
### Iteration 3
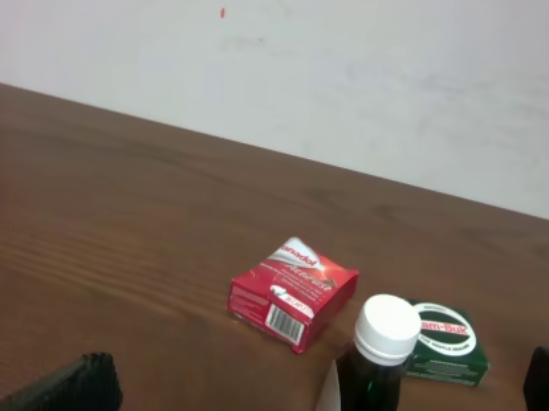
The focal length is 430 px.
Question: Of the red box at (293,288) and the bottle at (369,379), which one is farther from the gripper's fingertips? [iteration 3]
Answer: red box


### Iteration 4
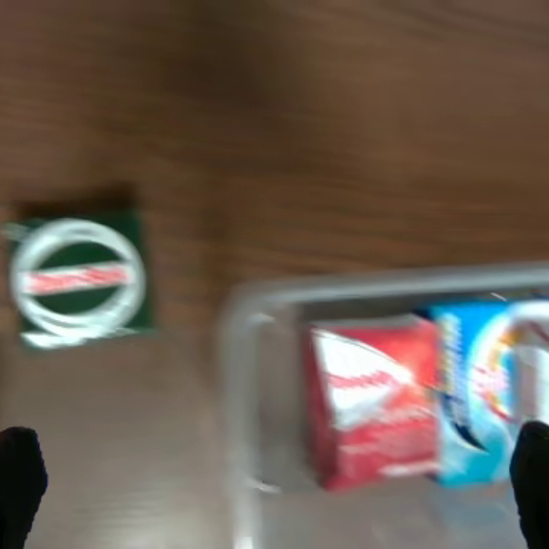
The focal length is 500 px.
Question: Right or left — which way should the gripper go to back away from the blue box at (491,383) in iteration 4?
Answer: left

